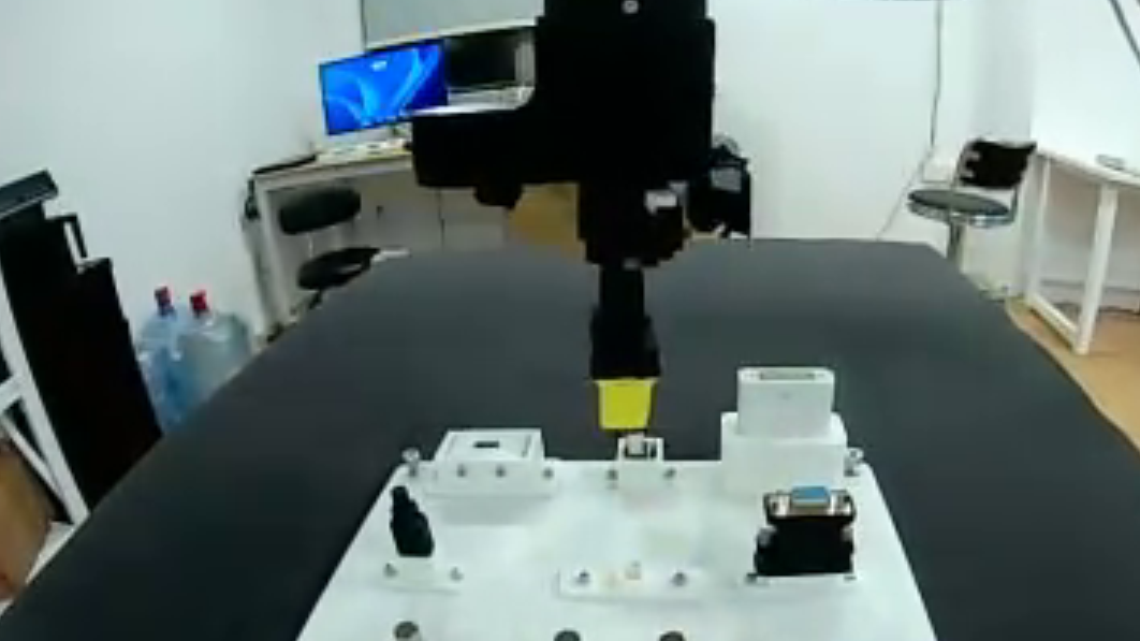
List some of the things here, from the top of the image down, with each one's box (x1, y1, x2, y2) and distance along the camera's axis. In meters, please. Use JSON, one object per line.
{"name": "computer monitor", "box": [444, 26, 531, 97], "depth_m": 2.730}
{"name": "computer monitor", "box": [319, 42, 448, 135], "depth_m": 2.551}
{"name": "black stool", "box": [908, 139, 1037, 271], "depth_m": 1.786}
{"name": "black stool", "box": [277, 187, 380, 309], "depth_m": 1.868}
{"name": "white connector block", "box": [721, 367, 847, 502], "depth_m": 0.314}

